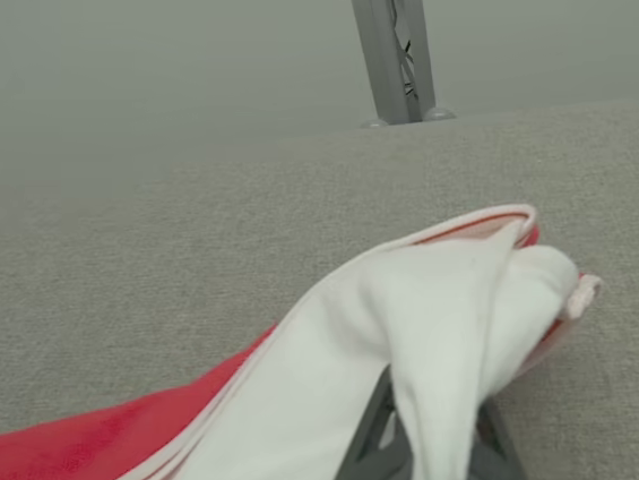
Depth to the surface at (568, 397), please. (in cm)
about 15.5 centimeters

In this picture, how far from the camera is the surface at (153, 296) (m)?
about 0.251 meters

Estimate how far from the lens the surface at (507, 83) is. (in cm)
about 59.9 centimeters

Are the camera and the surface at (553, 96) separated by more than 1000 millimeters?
no

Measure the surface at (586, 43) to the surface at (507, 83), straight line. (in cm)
about 8.7 centimeters

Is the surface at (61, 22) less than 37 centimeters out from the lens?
no

